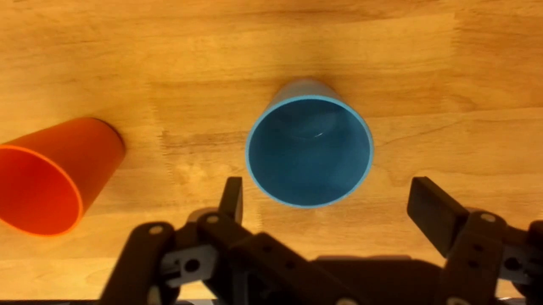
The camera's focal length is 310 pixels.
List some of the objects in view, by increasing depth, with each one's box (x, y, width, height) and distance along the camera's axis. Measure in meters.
- blue plastic cup: [246, 79, 127, 129]; 0.263 m
- orange plastic cup: [0, 118, 125, 118]; 0.277 m

